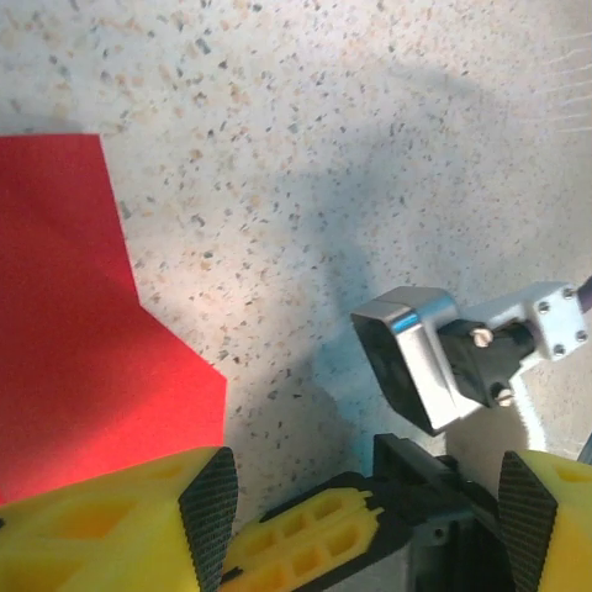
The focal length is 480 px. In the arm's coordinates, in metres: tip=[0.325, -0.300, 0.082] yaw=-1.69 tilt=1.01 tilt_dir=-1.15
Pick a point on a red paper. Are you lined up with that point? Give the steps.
Red paper: at (83, 389)
Going straight down, the gripper lands at: (164, 410)
Gap right in the picture ≈ -0.021 m
Gap up in the picture ≈ 0.011 m
Picture right, in the arm's axes = (cos(yaw), sin(yaw)) = (cos(-1.69), sin(-1.69)) = (-0.119, -0.993)
Picture up, in the arm's axes = (-sin(yaw), cos(yaw)) = (0.993, -0.119)
Move = gap right · picture right + gap up · picture up = -0.021 · (-0.119, -0.993) + 0.011 · (0.993, -0.119) = (0.013, 0.020) m
New position = tip + move = (0.325, -0.300) + (0.013, 0.020) = (0.338, -0.280) m
Distance to move = √(0.013² + 0.020²) = 0.024 m
Lined up (within 0.02 m)? 0.024 ≥ 0.02, so no
